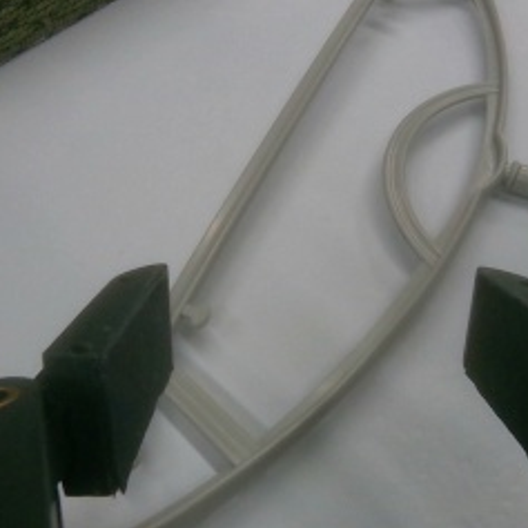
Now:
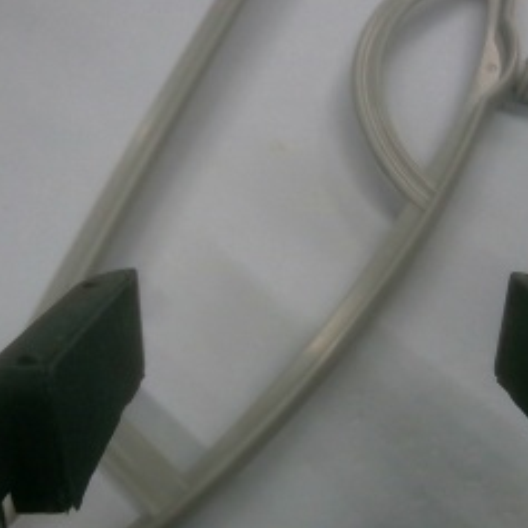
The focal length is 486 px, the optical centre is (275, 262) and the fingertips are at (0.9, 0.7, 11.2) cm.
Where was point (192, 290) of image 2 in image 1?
[260, 319]
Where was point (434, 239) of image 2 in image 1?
[440, 290]
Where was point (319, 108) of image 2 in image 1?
[357, 190]
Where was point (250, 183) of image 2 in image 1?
[304, 244]
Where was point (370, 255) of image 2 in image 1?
[393, 299]
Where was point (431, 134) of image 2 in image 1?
[440, 213]
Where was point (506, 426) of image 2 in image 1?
[491, 447]
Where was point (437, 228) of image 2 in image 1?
[443, 280]
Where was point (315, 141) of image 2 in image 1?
[353, 216]
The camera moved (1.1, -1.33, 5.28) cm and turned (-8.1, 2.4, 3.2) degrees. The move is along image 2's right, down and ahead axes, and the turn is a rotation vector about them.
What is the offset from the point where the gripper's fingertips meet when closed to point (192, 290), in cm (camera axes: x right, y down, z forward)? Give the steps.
Same point in image 1: (260, 319)
Lens distortion: small
Without the rotation = (260, 319) rotated by (8.1, -2.4, -3.2) degrees = (241, 251)
Disparity in x = 241 - 192 = 49 px
Pixels from centre = 241 - 275 = -34 px
Depth = (focal length * move right - pixels from centre * move ahead) / disparity = (486 * 1.1 - (-34) * 5.28) / 49 = (534.6 - (-179.52)) / 49 = 714.12 / 49 = 14.6 cm
Right of the camera = (x - centre x) * depth / focal length = (192 - 275) * 14.6 / 486 = -2.5 cm
Down from the camera = (y - centre y) * depth / focal length = (290 - 262) * 14.6 / 486 = 0.8 cm
Offset = (right, down, depth) - fingertips = (-2.5, 0.8, 14.6) - (0.9, 0.7, 11.2) = (-3.4, 0.1, 3.4) cm
Between the fingers? no
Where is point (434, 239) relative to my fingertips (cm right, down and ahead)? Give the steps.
Same point in image 1: (440, 290)
Lens distortion: small
Without the rotation = (440, 290) rotated by (8.1, -2.4, -3.2) degrees = (417, 213)
Disparity in y = 213 - 239 = -26 px
Pixels from centre = 213 - 262 = -49 px
Depth = (focal length * move down - pixels from centre * move ahead) / disparity = (486 * (-1.33) - (-49) * 5.28) / (-26) = (-646.38 - (-258.72)) / (-26) = -387.66 / (-26) = 14.9 cm
Right of the camera = (x - centre x) * depth / focal length = (434 - 275) * 14.9 / 486 = 4.9 cm
Down from the camera = (y - centre y) * depth / focal length = (239 - 262) * 14.9 / 486 = -0.7 cm
Offset = (right, down, depth) - fingertips = (4.9, -0.7, 14.9) - (0.9, 0.7, 11.2) = (4.0, -1.4, 3.7) cm
Between the fingers? no
